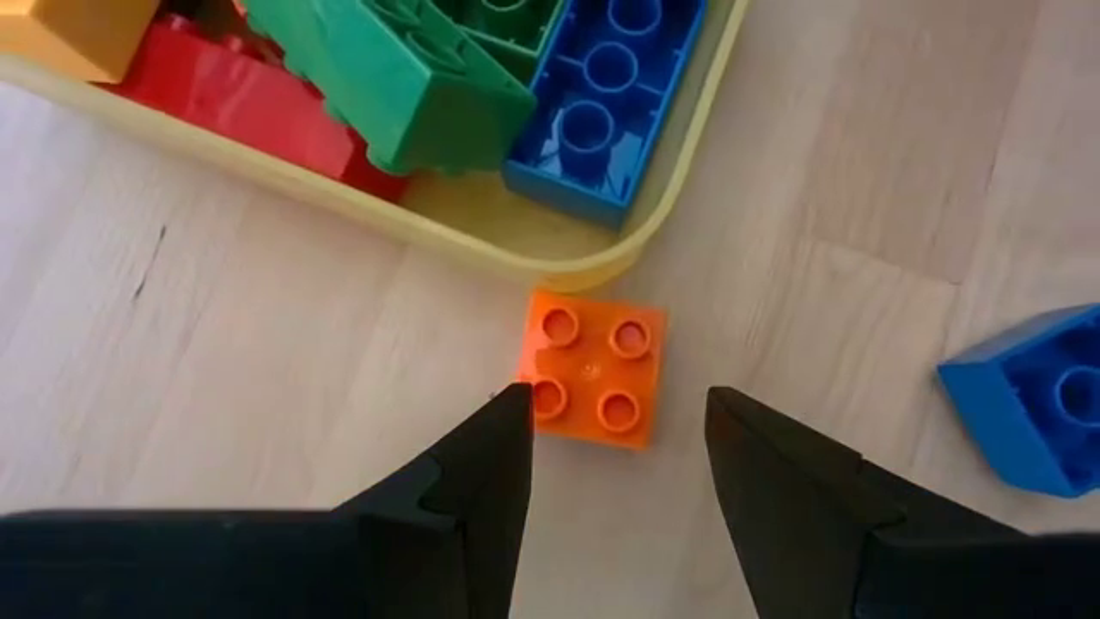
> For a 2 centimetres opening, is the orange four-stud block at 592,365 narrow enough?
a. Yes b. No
b
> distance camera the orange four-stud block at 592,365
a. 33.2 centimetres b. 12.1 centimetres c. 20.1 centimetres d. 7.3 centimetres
b
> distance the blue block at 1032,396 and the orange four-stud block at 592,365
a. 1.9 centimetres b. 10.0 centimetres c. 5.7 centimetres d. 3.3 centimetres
b
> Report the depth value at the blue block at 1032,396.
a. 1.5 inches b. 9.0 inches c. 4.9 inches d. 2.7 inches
c
